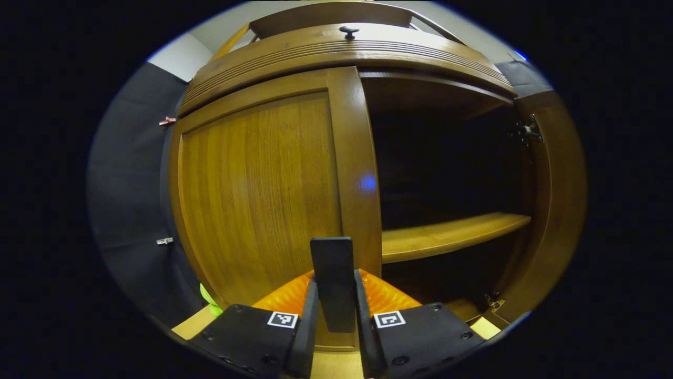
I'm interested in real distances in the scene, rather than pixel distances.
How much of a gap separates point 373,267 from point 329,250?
0.219 ft

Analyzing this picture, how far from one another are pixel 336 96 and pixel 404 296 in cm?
19.1

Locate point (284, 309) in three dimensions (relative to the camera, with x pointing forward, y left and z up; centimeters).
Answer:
(7.4, 3.0, -8.0)

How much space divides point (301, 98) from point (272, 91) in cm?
3.7

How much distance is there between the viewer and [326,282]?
111 mm

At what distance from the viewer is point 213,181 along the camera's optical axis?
0.157 metres

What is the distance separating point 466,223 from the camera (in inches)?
7.44

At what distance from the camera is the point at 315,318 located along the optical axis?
7.3 cm

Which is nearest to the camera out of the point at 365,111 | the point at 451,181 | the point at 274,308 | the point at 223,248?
the point at 274,308

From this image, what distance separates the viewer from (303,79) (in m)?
0.134

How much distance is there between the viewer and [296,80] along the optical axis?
0.135m

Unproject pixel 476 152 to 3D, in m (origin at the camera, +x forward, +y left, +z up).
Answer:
(0.305, -0.357, 0.114)

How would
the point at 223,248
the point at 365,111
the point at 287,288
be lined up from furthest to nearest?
1. the point at 223,248
2. the point at 365,111
3. the point at 287,288

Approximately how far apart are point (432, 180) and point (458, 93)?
287 millimetres

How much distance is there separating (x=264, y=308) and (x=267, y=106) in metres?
0.194

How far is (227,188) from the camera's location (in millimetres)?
156

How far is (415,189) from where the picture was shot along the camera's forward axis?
40.7 cm

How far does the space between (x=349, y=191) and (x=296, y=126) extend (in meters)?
0.084

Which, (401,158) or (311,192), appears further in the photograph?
(401,158)

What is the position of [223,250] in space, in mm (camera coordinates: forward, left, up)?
(166, 142, -84)

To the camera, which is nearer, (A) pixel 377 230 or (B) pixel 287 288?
(B) pixel 287 288

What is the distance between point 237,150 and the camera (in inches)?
5.92

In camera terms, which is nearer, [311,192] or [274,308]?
[274,308]
